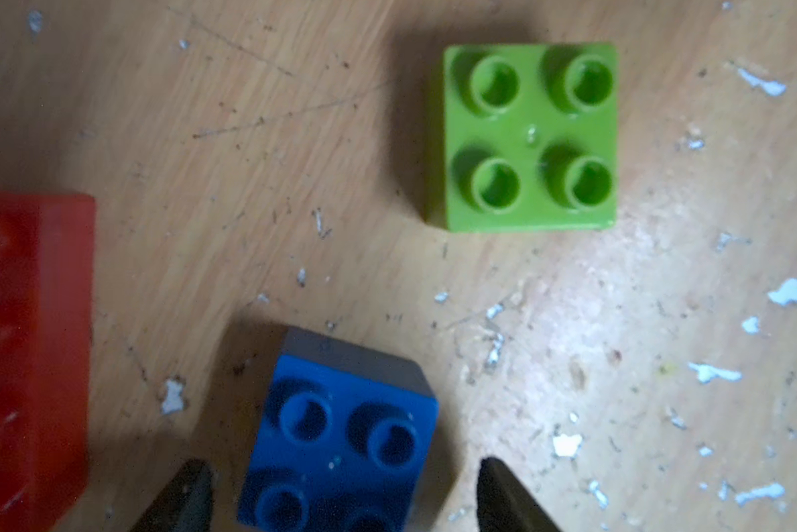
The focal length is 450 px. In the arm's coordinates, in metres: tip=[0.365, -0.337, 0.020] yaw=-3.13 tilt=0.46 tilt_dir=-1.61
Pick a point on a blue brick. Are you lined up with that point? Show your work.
Blue brick: at (351, 408)
Where the gripper would land: (333, 479)
Gap right in the image ≈ 0.003 m
Gap up in the image ≈ 0.018 m
Image right, in the arm's axes = (cos(yaw), sin(yaw)) = (cos(-3.13), sin(-3.13)) = (-1.000, -0.012)
Image up, in the arm's axes = (-sin(yaw), cos(yaw)) = (0.012, -1.000)
Move = gap right × image right + gap up × image up = 0.003 × (-1.000, -0.012) + 0.018 × (0.012, -1.000) = (-0.003, -0.018) m
Goal = tip + move = (0.365, -0.337) + (-0.003, -0.018) = (0.362, -0.355) m
Length of the move = √((-0.003)² + (-0.018)²) = 0.018 m
Lined up (within 0.02 m)? 0.018 < 0.02, so yes
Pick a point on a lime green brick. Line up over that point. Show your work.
Lime green brick: at (521, 142)
Where the gripper would land: (333, 479)
Gap right in the image ≈ 0.035 m
Gap up in the image ≈ 0.064 m
Image right, in the arm's axes = (cos(yaw), sin(yaw)) = (cos(-3.13), sin(-3.13)) = (-1.000, -0.012)
Image up, in the arm's axes = (-sin(yaw), cos(yaw)) = (0.012, -1.000)
Move = gap right × image right + gap up × image up = 0.035 × (-1.000, -0.012) + 0.064 × (0.012, -1.000) = (-0.034, -0.064) m
Goal = tip + move = (0.365, -0.337) + (-0.034, -0.064) = (0.331, -0.401) m
Length of the move = √((-0.034)² + (-0.064)²) = 0.072 m
Already lined up (within 0.02 m)? 0.072 ≥ 0.02, so no
